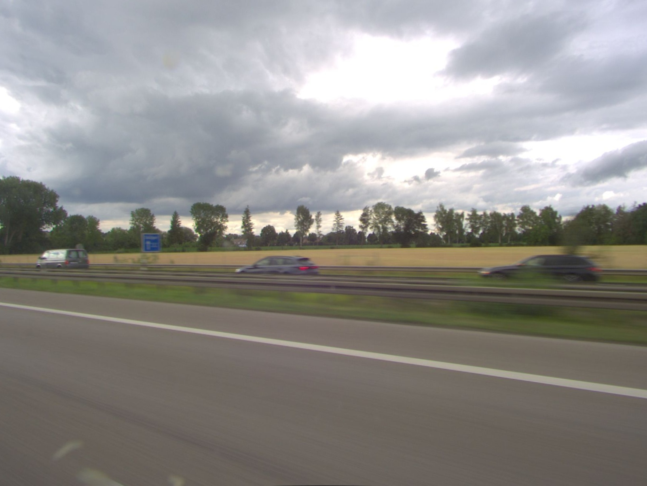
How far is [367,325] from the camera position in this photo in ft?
27.7

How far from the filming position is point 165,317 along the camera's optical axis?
9.58m

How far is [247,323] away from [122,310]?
4.37 m

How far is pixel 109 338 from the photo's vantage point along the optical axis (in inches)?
286

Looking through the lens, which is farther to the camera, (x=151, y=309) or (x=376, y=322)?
(x=151, y=309)

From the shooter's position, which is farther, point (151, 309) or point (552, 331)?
point (151, 309)

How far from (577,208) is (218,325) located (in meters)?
23.0

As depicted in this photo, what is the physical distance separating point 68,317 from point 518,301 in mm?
10303

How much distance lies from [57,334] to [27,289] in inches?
502

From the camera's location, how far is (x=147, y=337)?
721cm

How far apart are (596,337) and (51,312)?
491 inches

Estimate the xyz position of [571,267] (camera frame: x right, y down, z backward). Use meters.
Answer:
(10.79, 1.03, -17.39)

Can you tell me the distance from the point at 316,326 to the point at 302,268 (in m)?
10.3

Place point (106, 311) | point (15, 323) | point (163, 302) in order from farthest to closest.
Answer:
point (163, 302) > point (106, 311) > point (15, 323)

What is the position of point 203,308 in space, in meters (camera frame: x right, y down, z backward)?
(-3.42, 1.78, -11.24)

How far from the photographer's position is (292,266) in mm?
18767

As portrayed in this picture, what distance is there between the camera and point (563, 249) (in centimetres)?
2362

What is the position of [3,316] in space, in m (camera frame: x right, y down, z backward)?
(-7.96, 1.75, -9.76)

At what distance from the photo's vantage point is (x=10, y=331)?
25.8 ft

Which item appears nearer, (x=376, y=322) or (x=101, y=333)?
(x=101, y=333)

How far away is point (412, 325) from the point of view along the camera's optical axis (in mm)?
8469

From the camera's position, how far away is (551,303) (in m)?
7.73

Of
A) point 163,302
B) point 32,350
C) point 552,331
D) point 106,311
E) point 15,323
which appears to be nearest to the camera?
point 32,350
